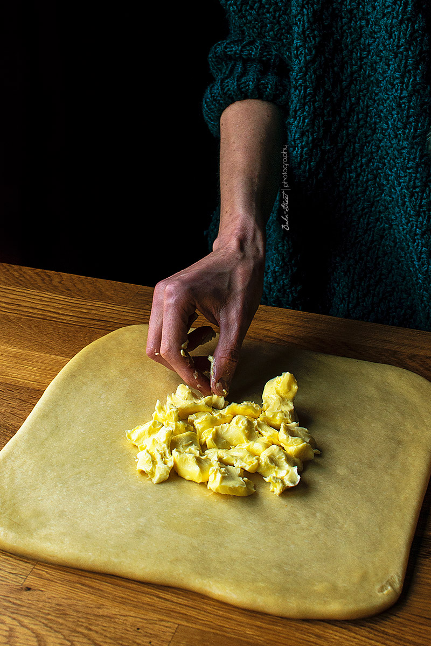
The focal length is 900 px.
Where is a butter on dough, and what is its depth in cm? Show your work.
Position in the image: (227, 440)
Endpoints: (130, 440), (312, 439)
Size in the image = sqrt((312 - 130)^2 + (440 - 439)^2) = 182 px
Physical size: about 16.8 cm
Depth = focal length * physical size / size in the image = 900 * 16.8 / 182 = 83.1 cm
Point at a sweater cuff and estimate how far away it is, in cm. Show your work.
Position in the image: (243, 77)
Endpoints: (202, 103), (279, 55)
Size in the image = sqrt((279 - 202)^2 + (103 - 55)^2) = 91 px
Physical size: about 10.6 cm
Depth = focal length * physical size / size in the image = 900 * 10.6 / 91 = 104.8 cm
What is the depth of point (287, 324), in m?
1.041
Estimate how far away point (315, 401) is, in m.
0.909
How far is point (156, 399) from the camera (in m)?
0.905
